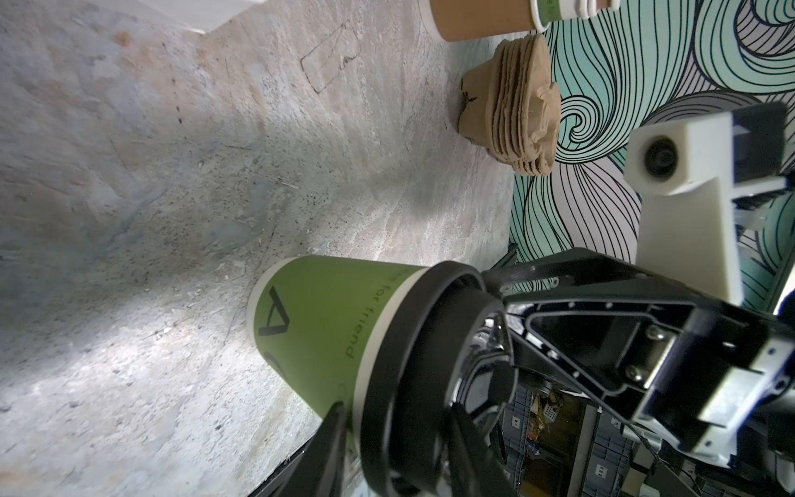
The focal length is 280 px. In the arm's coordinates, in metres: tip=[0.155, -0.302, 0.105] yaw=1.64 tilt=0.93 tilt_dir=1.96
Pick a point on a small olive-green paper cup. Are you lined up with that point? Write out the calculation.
Small olive-green paper cup: pixel (327, 327)
Where the gripper would land if lowered straight down: (288, 355)
Offset right in the image ≈ 0.000 m
Offset up in the image ≈ 0.021 m
Image right, in the arm's axes = (cos(yaw), sin(yaw)) = (cos(1.64), sin(1.64)) = (-0.069, 0.998)
Image up, in the arm's axes = (-sin(yaw), cos(yaw)) = (-0.998, -0.069)
Move = offset right × image right + offset up × image up = 0.000 × (-0.069, 0.998) + 0.021 × (-0.998, -0.069) = (-0.021, -0.001) m
Goal = tip + move = (0.155, -0.302) + (-0.021, -0.001) = (0.134, -0.303) m
Distance to move = √((-0.021)² + (-0.001)²) = 0.021 m
Lined up (within 0.02 m)? 0.021 ≥ 0.02, so no
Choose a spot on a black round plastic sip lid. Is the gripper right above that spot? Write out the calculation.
Black round plastic sip lid: pixel (413, 365)
Where the gripper would land if lowered straight down: (288, 355)
Offset right in the image ≈ 0.001 m
Offset up in the image ≈ 0.021 m, after correcting for the viewing angle (in raw pixels, the point is below the landing spot)
Image right, in the arm's axes = (cos(yaw), sin(yaw)) = (cos(1.64), sin(1.64)) = (-0.069, 0.998)
Image up, in the arm's axes = (-sin(yaw), cos(yaw)) = (-0.998, -0.069)
Move = offset right × image right + offset up × image up = 0.001 × (-0.069, 0.998) + 0.021 × (-0.998, -0.069) = (-0.021, 0.000) m
Goal = tip + move = (0.155, -0.302) + (-0.021, 0.000) = (0.134, -0.302) m
Distance to move = √((-0.021)² + 0.000²) = 0.021 m
Lined up (within 0.02 m)? 0.021 ≥ 0.02, so no
